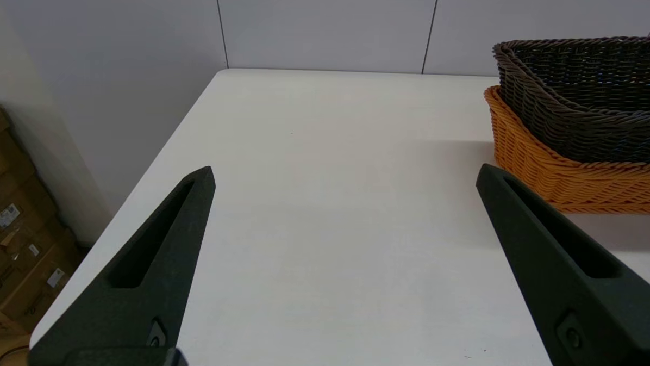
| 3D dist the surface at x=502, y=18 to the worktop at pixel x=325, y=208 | 53 centimeters. |
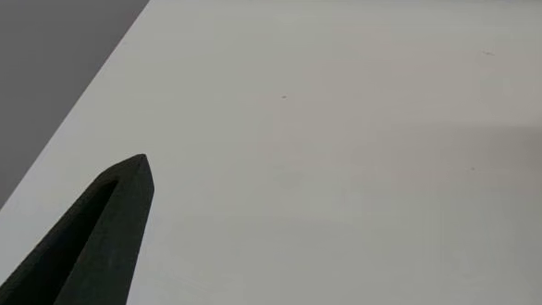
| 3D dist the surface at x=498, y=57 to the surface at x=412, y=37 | 9 centimeters. |
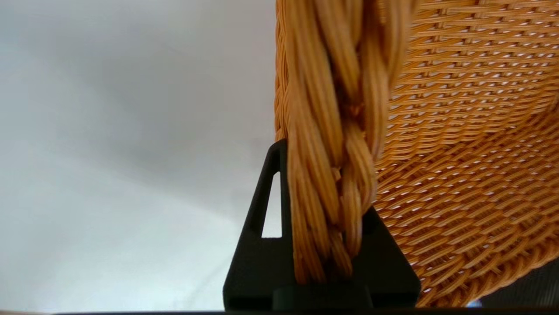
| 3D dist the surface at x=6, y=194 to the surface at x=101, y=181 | 5 centimeters. |
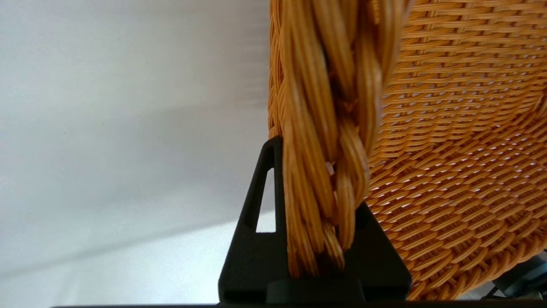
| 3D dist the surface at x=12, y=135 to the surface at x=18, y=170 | 2 centimeters. |
